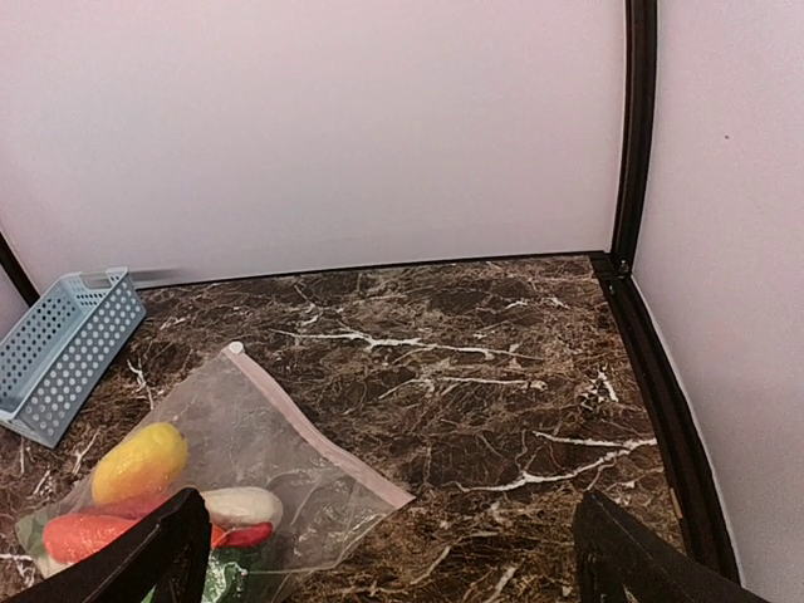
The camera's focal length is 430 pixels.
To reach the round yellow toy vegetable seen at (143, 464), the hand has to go left.
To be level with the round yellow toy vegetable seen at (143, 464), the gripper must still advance 155 mm.
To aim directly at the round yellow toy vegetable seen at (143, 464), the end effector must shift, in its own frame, down.
